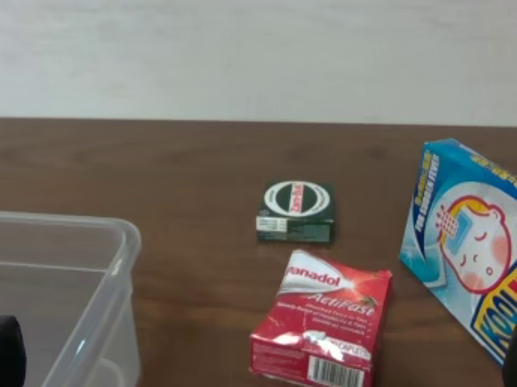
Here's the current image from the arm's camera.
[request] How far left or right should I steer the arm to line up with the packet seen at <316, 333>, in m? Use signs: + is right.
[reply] 0.029
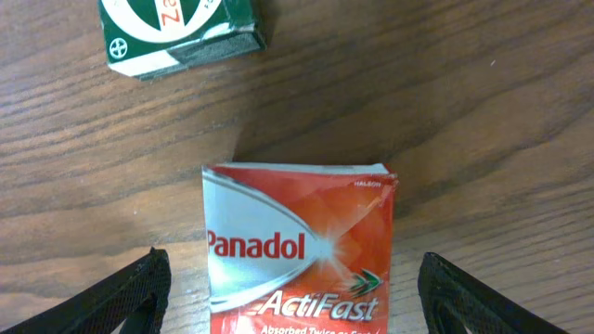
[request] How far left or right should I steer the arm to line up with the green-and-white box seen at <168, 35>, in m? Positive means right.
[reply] -0.050
